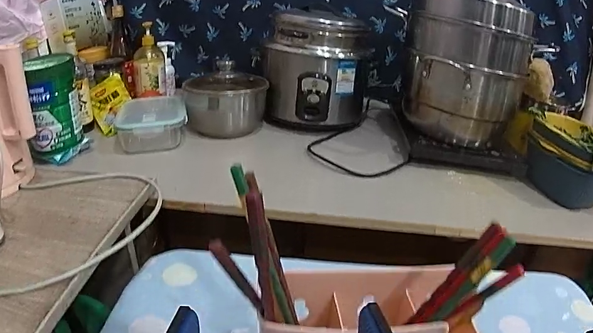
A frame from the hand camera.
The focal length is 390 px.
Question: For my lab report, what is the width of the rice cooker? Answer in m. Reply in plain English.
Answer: Roughly 0.240 metres.

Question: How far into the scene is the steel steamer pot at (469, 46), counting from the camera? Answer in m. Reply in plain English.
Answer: About 0.611 metres from the camera.

